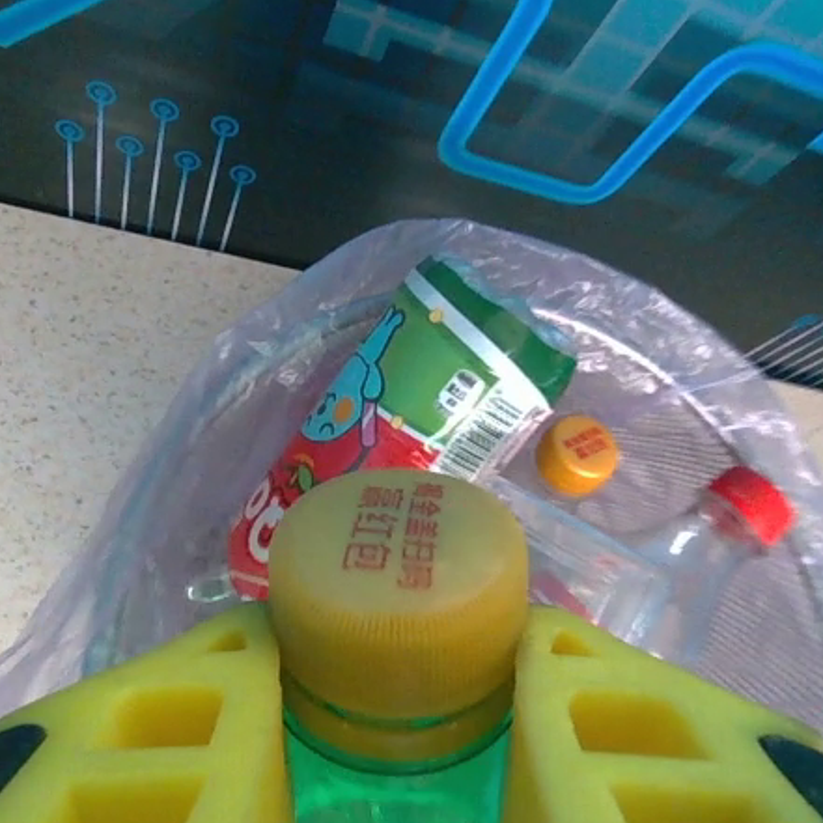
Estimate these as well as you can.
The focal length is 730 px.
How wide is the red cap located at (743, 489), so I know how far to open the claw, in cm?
I'd estimate 1.7 cm.

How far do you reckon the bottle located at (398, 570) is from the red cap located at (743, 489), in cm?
About 23.4 cm.

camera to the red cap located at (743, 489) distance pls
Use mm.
Looks like 268 mm.

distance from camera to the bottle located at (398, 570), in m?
Roughly 0.075 m from the viewpoint.

